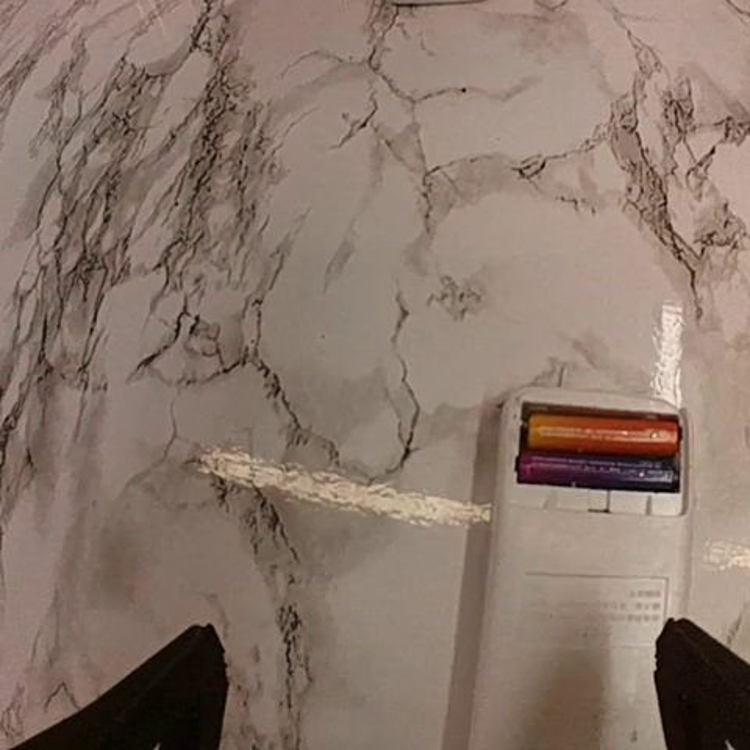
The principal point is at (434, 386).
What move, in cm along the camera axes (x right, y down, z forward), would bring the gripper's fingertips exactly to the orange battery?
[4.7, -4.0, 4.2]
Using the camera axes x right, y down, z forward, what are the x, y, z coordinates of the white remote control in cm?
[3.9, 4.4, 12.4]
